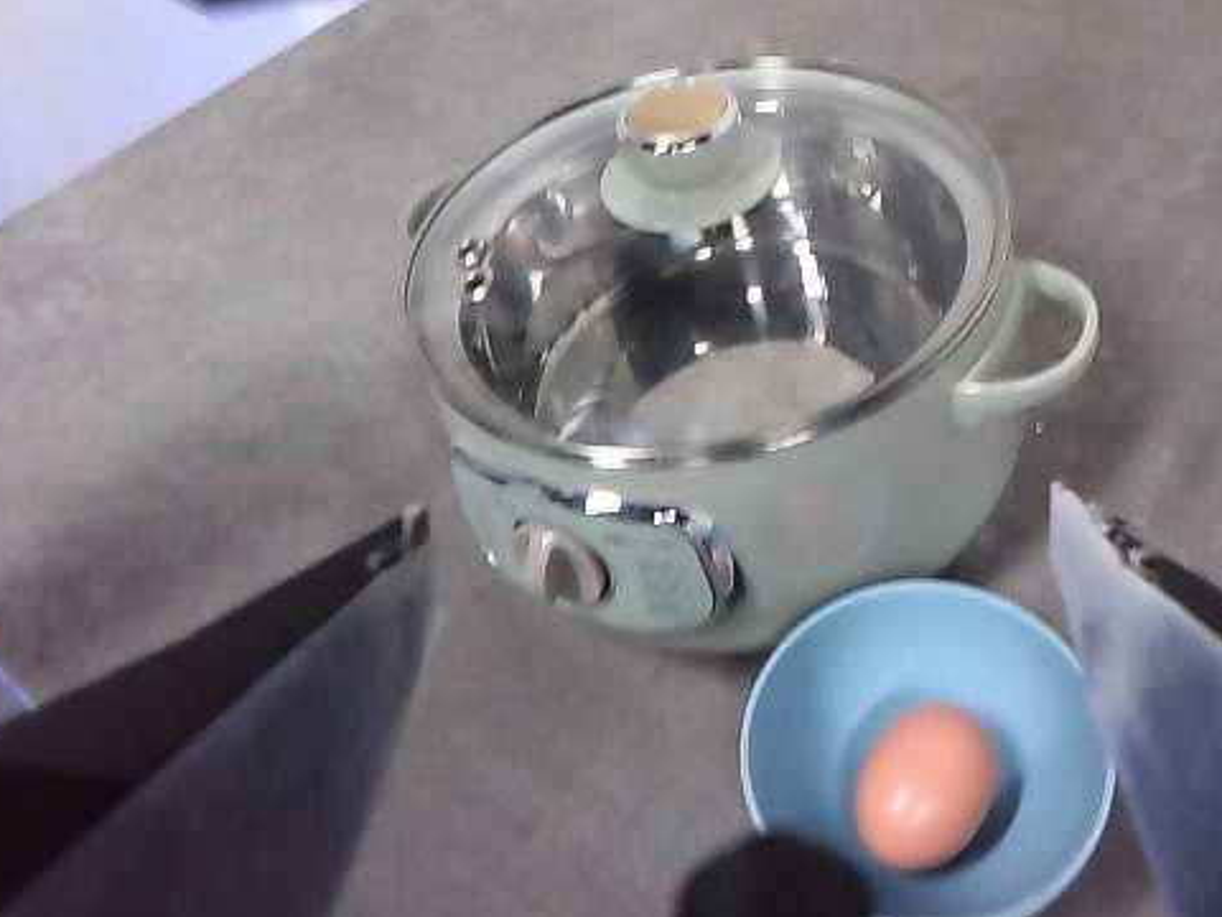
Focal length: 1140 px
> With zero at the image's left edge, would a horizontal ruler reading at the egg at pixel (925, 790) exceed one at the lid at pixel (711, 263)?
yes
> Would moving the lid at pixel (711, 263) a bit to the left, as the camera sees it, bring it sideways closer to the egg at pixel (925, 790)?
no
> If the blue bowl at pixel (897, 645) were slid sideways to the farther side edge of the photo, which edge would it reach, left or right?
left
